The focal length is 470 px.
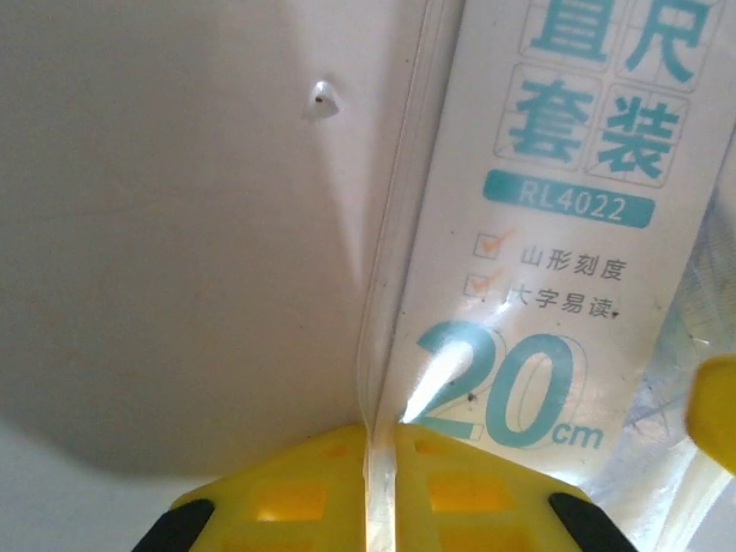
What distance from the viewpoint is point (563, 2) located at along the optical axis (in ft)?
0.23

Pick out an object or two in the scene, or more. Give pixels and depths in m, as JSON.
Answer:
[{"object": "ruler packet", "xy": [552, 285], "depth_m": 0.083}]

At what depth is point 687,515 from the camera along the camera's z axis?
113 mm

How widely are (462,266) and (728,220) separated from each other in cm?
5.2

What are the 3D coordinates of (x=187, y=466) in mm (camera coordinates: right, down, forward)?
(-28, 30, 73)

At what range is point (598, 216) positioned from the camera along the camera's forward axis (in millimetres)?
80

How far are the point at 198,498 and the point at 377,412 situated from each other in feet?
0.10

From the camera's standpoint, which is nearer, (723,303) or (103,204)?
(103,204)

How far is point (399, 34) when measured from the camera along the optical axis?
0.204 feet

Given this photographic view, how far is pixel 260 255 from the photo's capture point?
6.6 cm

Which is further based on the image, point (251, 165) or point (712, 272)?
point (712, 272)

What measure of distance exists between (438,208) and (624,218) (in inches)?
1.37

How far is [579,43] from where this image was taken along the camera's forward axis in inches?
2.77

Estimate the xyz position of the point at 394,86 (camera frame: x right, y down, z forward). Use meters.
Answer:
(0.004, -0.026, 0.064)

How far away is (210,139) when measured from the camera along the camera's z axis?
0.06 metres

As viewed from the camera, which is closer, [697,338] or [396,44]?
[396,44]

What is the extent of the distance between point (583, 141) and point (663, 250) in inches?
1.08

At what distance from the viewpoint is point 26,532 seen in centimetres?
6.6
